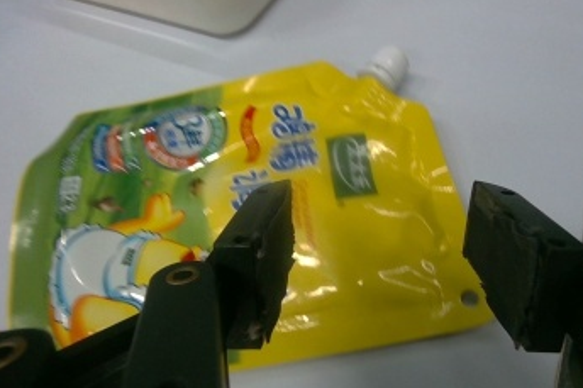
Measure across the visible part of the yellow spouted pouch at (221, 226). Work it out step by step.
Physical size ~ 20.0 cm
Opposite edges: (12, 265), (454, 184)
Apparent size = sqrt((454 - 12)**2 + (265 - 184)**2) = 449 px
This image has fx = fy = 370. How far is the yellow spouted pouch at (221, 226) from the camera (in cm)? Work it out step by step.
Distance from the camera = focal length * physical size / apparent size = 370 * 20.0 / 449 = 16.5 cm
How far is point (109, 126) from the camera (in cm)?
19.3
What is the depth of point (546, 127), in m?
0.184
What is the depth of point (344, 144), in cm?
17.4
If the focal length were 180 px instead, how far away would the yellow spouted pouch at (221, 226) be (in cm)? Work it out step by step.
Distance from the camera = focal length * physical size / apparent size = 180 * 20.0 / 449 = 8.0 cm
